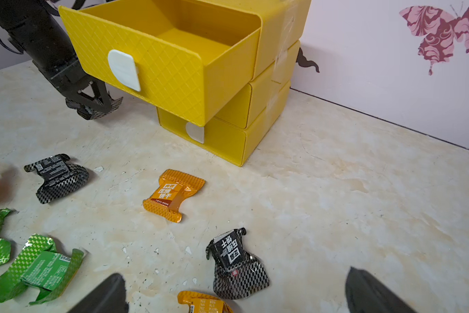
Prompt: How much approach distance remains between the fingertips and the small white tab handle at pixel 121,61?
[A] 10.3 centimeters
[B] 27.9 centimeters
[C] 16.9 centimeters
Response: C

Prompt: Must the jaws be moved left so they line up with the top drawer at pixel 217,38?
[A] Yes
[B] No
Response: A

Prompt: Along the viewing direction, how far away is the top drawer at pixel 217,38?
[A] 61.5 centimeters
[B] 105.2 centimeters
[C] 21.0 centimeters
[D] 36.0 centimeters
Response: D

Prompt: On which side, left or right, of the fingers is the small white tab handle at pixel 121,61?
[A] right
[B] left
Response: B

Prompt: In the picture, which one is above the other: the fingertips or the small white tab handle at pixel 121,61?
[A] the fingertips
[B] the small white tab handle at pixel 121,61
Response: B

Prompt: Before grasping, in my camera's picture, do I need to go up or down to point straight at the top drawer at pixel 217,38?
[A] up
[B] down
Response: A

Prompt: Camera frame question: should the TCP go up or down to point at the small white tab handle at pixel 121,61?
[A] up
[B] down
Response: A

